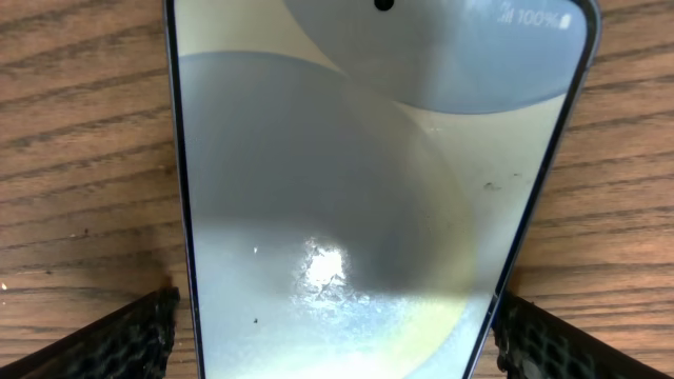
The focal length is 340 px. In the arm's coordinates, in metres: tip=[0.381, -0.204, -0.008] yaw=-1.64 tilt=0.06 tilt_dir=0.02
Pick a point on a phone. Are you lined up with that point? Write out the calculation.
Phone: at (373, 111)
Spot straight below the gripper: (334, 311)
Error right in the image: about 0.008 m
Error up in the image: about 0.056 m
Image right, in the arm's axes = (cos(yaw), sin(yaw)) = (cos(-1.64), sin(-1.64)) = (-0.069, -0.998)
Image up, in the arm's axes = (-sin(yaw), cos(yaw)) = (0.998, -0.069)
Move = error right * image right + error up * image up = 0.008 * (-0.069, -0.998) + 0.056 * (0.998, -0.069) = (0.055, -0.012) m
New position = tip + move = (0.381, -0.204) + (0.055, -0.012) = (0.436, -0.216) m
Distance to move = sqrt(0.055^2 + (-0.012)^2) = 0.056 m
Lined up (within 0.02 m)? 0.056 >= 0.02, so no
